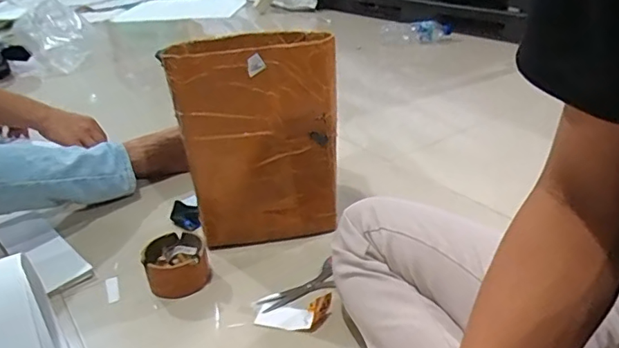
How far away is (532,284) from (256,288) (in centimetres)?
38.5

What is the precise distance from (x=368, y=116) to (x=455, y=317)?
4.507ft

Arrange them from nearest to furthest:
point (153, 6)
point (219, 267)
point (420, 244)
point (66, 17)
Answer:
point (420, 244) < point (219, 267) < point (66, 17) < point (153, 6)

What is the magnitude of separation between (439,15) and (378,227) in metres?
1.243

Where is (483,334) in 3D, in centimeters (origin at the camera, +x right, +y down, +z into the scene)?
(12.0, 11.1, 36.0)

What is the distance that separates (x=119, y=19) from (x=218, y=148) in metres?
1.724

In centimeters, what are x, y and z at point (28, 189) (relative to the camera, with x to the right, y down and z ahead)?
(-40.2, 2.3, 72.8)

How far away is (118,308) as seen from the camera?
65.6 centimetres

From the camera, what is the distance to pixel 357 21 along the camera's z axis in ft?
5.514

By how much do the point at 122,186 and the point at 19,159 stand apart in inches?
6.50

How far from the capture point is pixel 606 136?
1.041 feet

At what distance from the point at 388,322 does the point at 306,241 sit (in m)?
0.280

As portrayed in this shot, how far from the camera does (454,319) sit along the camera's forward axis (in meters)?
0.466

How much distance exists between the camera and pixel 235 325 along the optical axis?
0.605 meters

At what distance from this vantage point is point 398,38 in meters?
1.618

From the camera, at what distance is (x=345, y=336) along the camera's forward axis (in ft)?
1.911

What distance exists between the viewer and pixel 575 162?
340mm

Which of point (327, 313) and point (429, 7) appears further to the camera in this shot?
point (429, 7)

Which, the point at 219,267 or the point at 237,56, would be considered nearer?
the point at 237,56

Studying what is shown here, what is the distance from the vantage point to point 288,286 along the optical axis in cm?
66.0

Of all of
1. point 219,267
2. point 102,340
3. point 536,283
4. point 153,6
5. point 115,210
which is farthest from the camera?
point 153,6

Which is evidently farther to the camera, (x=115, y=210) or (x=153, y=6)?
(x=153, y=6)

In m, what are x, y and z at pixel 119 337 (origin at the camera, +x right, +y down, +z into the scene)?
(-0.223, 0.192, 0.601)
